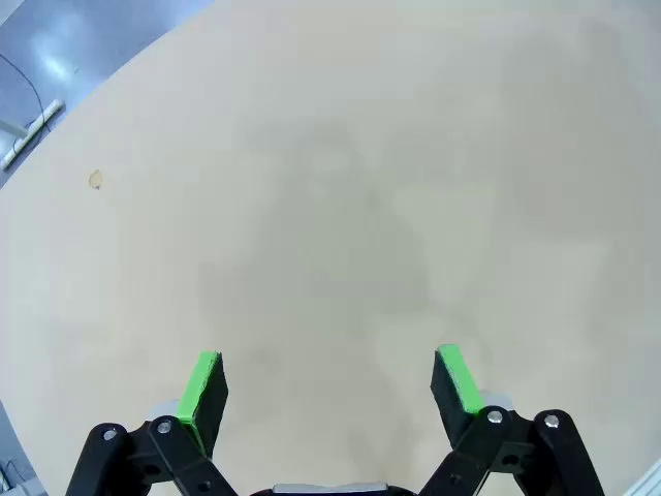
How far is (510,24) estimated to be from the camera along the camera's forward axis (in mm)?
264

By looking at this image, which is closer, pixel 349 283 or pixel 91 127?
pixel 349 283

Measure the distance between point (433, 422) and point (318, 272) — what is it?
13.3cm

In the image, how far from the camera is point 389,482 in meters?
0.233

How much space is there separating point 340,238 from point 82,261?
0.227m

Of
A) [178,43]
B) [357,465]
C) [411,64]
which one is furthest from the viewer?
[178,43]

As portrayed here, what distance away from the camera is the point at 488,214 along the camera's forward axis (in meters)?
0.249

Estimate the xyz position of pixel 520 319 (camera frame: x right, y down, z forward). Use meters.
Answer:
(0.135, 0.045, 0.238)

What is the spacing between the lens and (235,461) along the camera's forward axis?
0.812 ft

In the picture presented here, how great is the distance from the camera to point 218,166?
0.276 m

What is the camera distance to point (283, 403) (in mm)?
249

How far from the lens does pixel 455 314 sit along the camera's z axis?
0.244 metres

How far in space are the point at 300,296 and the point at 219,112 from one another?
0.532 ft

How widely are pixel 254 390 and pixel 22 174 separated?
34.3cm

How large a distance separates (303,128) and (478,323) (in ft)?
0.624

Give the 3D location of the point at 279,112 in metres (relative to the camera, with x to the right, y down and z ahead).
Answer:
(-0.038, -0.111, 0.275)

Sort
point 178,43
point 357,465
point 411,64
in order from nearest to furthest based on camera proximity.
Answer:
point 357,465 → point 411,64 → point 178,43

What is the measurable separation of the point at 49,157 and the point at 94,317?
181mm

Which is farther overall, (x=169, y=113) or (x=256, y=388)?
(x=169, y=113)

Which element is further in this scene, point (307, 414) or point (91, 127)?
point (91, 127)

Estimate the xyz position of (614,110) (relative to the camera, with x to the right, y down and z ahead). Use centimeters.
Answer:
(25.4, -12.9, 24.5)

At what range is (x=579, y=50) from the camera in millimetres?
254

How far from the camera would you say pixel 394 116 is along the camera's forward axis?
26.5cm
